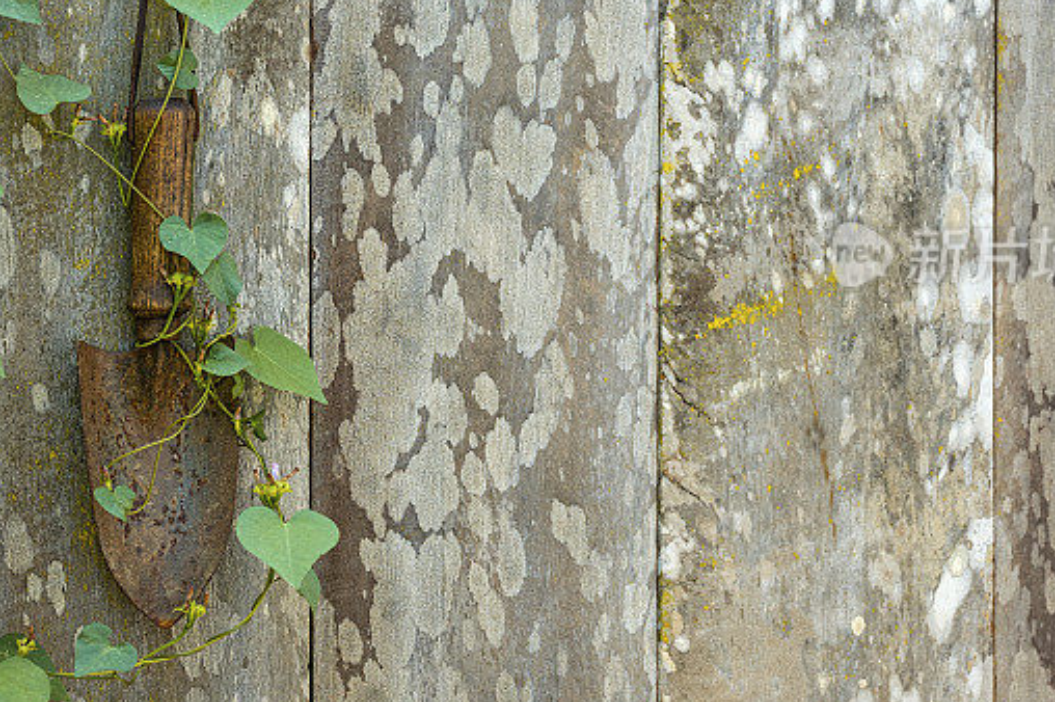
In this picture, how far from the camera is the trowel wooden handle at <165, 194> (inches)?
24.7 inches.
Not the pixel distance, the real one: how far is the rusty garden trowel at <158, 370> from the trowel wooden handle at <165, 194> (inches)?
3.3 inches.
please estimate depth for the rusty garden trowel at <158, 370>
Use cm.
64.6 centimeters.
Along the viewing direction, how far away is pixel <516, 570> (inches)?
26.5 inches.
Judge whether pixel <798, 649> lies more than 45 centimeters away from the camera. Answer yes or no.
Yes.
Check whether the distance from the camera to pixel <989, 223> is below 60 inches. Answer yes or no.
Yes.
